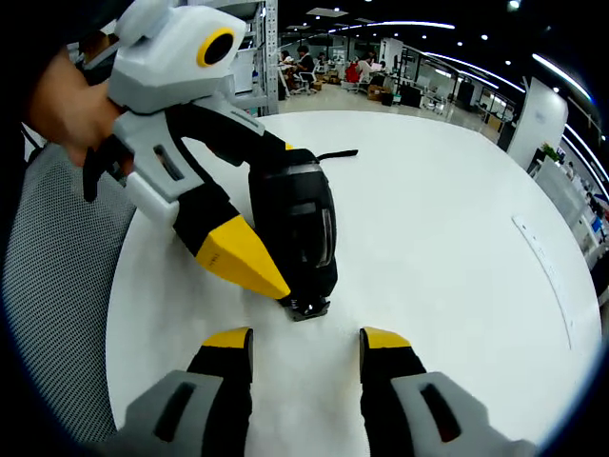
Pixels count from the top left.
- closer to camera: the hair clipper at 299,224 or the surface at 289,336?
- The hair clipper at 299,224.
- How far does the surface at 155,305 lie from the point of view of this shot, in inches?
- About 5.1 in.
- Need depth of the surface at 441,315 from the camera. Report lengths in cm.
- About 12.9 cm.
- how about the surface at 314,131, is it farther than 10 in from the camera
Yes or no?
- Yes.
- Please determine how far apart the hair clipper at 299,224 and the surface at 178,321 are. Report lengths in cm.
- About 12.7 cm.
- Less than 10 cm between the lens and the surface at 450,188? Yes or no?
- No.
